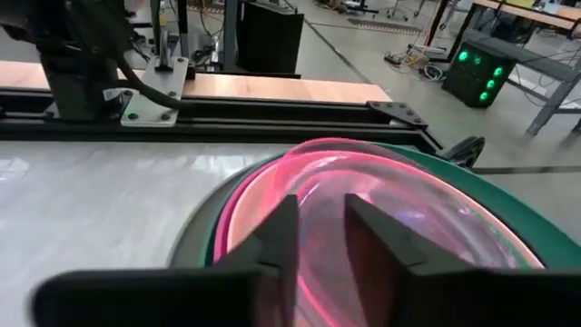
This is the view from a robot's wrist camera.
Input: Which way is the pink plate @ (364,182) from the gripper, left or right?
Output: Right
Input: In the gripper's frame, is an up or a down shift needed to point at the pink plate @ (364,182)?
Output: Down
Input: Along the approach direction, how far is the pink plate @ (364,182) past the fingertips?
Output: Around 93 millimeters
